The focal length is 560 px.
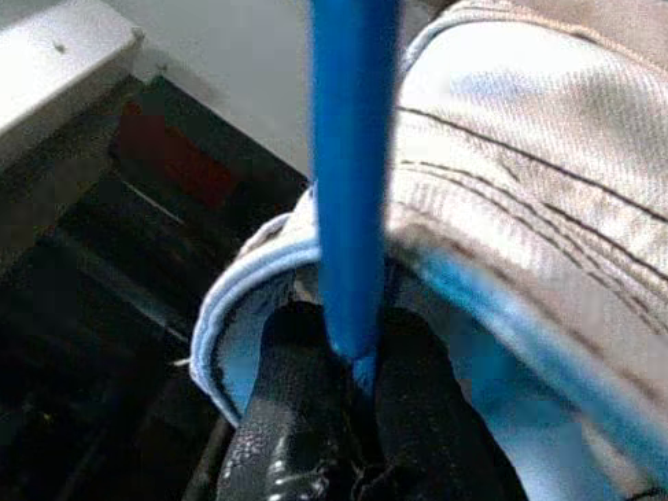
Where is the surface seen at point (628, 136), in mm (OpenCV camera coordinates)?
(54, -21, 107)

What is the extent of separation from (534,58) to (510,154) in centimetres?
2.7

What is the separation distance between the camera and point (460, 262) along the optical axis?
0.076 metres

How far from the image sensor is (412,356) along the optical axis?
73 mm

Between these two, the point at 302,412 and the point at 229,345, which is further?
the point at 229,345

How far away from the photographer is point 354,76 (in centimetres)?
6.9

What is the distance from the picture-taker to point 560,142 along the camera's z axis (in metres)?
0.107

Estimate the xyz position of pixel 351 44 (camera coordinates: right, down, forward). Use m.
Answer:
(0.002, -0.025, 0.069)

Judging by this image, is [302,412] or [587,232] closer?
[302,412]

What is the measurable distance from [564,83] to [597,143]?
15mm

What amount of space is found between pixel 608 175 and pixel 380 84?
0.179ft

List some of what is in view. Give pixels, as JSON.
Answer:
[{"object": "blue hanger", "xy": [347, 144]}]

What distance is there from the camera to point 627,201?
0.100 meters

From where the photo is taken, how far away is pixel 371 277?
0.069 meters

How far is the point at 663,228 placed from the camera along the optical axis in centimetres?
9.7

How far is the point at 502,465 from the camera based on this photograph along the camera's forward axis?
6.6cm

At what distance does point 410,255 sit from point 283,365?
0.080 feet
